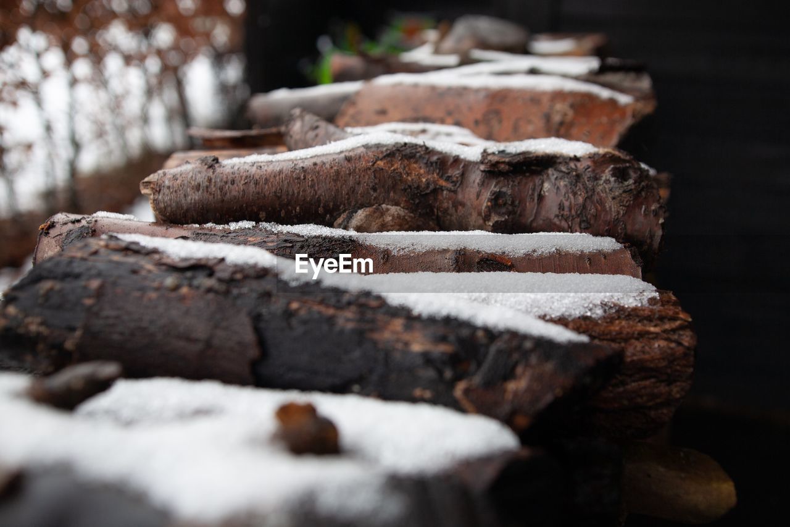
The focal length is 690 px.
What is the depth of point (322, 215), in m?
0.41
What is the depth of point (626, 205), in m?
0.39
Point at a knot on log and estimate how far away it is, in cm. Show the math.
Position in the image: (75, 383)
Endpoints: (30, 397), (123, 369)
Size in pixels = sqrt((123 - 30)**2 + (397 - 369)**2) = 97 px
Actual size ~ 3.8 cm
Distance from the camera = focal length * actual size / size in pixels = 690 * 3.8 / 97 = 27.0 cm
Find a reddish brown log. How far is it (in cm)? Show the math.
Position in the image: (332, 247)
Endpoints: (39, 233), (640, 275)
Size in pixels = sqrt((640 - 39)**2 + (275 - 233)**2) = 602 px
Actual size ~ 31.9 cm
Distance from the camera = focal length * actual size / size in pixels = 690 * 31.9 / 602 = 36.6 cm
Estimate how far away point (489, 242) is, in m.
0.37
